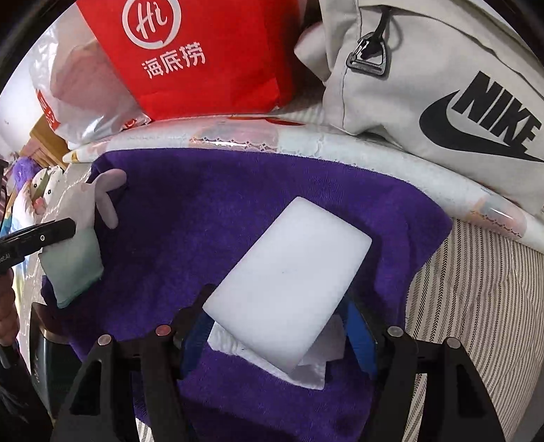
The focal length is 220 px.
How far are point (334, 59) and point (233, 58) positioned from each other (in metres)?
0.093

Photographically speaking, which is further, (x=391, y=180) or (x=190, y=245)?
(x=190, y=245)

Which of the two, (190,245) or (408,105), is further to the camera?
(190,245)

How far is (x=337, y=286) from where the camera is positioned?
92 mm

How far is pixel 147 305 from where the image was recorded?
148 mm

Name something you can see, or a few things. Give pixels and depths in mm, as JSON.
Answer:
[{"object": "purple towel", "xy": [212, 218], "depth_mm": 170}, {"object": "white foam sponge", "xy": [289, 278], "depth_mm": 95}]

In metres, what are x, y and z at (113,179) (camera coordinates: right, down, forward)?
(-0.154, -0.043, 0.164)

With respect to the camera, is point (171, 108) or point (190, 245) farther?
point (171, 108)

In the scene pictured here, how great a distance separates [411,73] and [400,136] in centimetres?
5.3

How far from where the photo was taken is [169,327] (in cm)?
7.4

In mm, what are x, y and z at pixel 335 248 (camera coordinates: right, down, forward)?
(31, 13, 102)

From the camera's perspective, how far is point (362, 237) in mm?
106

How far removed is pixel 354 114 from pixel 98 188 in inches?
9.33

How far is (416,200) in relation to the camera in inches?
4.51

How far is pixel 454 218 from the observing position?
0.140 m

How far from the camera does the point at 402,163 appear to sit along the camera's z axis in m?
0.130

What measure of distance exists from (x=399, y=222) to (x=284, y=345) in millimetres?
95

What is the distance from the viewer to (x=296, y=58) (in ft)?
0.589
